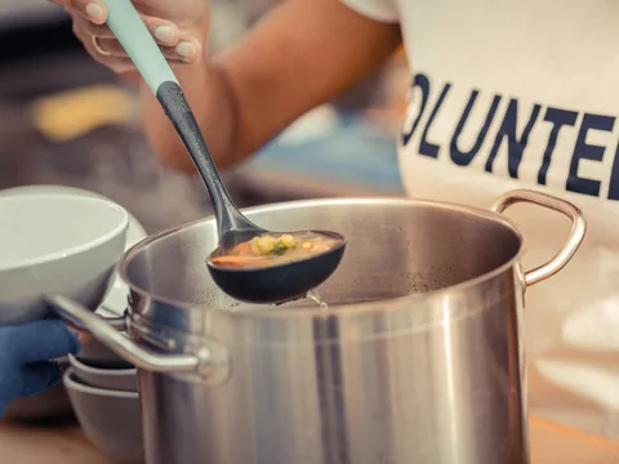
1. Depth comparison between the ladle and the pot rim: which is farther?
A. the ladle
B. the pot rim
A.
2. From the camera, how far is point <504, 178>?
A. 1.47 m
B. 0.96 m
A.
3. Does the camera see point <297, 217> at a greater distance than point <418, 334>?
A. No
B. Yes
B.
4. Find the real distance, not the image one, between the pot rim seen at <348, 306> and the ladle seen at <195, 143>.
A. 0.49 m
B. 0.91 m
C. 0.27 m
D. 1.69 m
C.
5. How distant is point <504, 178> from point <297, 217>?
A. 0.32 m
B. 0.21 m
A.
